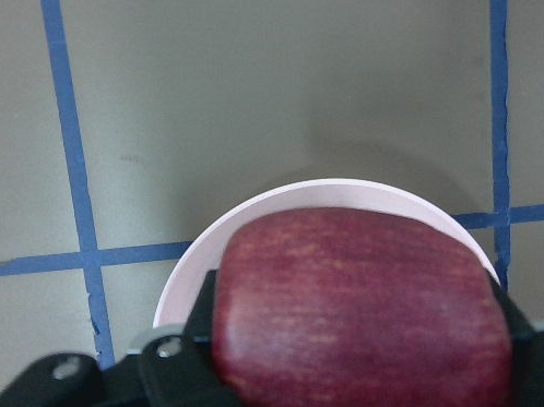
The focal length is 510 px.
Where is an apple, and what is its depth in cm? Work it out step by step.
Pixel: (358, 324)
Edge pixels: (213, 320), (504, 320)
Size in the image = 504 - 213 = 291 px
Real size ≈ 6.7 cm
Distance from the camera = focal length × real size / size in the image = 510 × 6.7 / 291 = 11.7 cm
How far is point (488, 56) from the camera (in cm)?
28.8
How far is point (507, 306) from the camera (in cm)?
12.8
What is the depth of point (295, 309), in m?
0.114
